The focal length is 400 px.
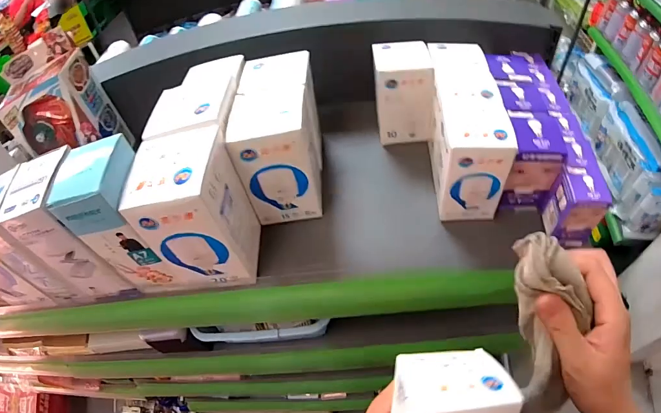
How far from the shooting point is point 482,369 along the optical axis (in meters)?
0.242

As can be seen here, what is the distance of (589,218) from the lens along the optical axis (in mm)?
336

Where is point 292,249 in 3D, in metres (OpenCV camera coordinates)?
(-0.042, 0.047, 0.446)

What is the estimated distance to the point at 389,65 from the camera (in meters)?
0.421

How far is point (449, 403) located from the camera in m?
0.214

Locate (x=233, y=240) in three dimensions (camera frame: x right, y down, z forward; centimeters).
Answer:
(-9.1, 2.9, 36.6)

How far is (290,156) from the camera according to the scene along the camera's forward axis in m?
0.373

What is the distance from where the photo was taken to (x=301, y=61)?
0.419 m

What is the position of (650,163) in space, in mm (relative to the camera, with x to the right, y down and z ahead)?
(1025, -209, 1007)

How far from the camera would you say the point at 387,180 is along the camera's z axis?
0.492 metres

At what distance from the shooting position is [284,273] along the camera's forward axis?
1.421ft

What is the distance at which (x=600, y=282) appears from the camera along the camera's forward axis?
248mm
